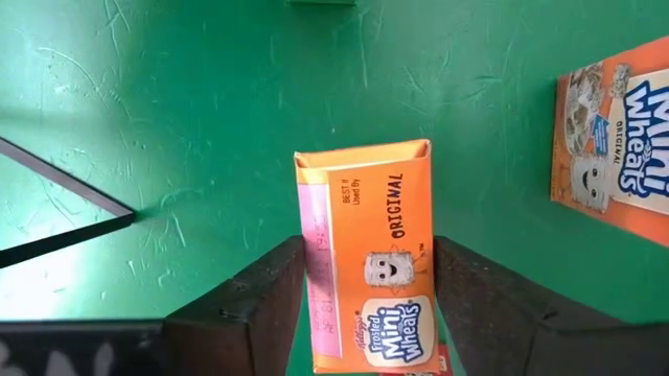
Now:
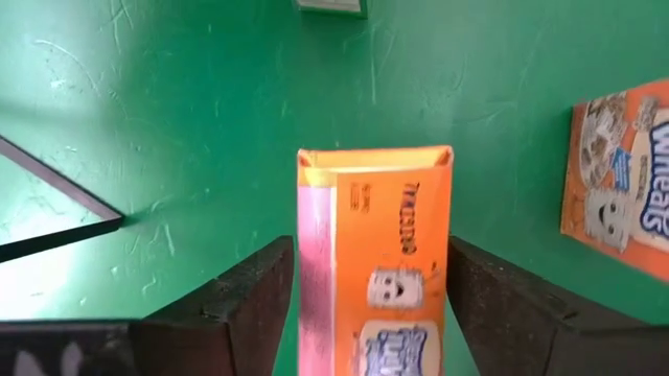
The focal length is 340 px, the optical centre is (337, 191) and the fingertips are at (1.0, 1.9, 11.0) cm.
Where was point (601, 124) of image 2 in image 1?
[582, 94]
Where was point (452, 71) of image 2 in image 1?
[438, 52]
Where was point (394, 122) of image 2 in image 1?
[386, 106]
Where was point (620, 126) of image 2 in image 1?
[598, 95]
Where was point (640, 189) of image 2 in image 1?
[617, 153]
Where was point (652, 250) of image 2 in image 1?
[630, 208]
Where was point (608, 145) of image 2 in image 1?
[589, 113]
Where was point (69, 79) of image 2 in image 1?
[72, 84]
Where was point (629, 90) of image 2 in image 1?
[605, 59]
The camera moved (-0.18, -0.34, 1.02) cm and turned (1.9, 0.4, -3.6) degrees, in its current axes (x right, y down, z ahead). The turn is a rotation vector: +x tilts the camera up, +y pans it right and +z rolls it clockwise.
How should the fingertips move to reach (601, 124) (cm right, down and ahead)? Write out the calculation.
In image 1: (582, 94)
Lens distortion: small
Corrected for the turn = (582, 94) rotated by (-1.9, -0.4, 3.6) degrees = (582, 122)
Parallax in x = 582 - 601 = -19 px
Pixels from centre = 582 - 337 = 245 px
Depth = (focal length · move right - pixels from centre · move ahead) / parallax = (340 · (-0.18) - 245 · 1.02) / (-19) = (-61.2 - 249.9) / (-19) = -311.1 / (-19) = 16.4 cm
Right of the camera ≈ 12.9 cm
Down from the camera ≈ -3.3 cm
From the fingertips = (right, down, depth) - fingertips = (12.9, -3.3, 16.4) - (1.0, 1.9, 11.0) = (11.9, -5.2, 5.4) cm
Would the fingertips close on that exact spot? no
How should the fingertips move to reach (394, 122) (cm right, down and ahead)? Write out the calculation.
In image 1: (386, 106)
Lens distortion: small
Corrected for the turn = (386, 106) rotated by (-1.9, -0.4, 3.6) degrees = (388, 121)
Parallax in x = 388 - 394 = -6 px, too small to triangulate
Depth ≈ 20.1 cm
Right of the camera = (x - centre x) · depth / focal length = (394 - 337) · 20.1 / 340 = 3.4 cm
Down from the camera = (y - centre y) · depth / focal length = (122 - 191) · 20.1 / 340 = -4.1 cm
From the fingertips = (right, down, depth) - fingertips = (3.4, -4.1, 20.1) - (1.0, 1.9, 11.0) = (2.4, -6.0, 9.1) cm
Would the fingertips close on that exact spot? no
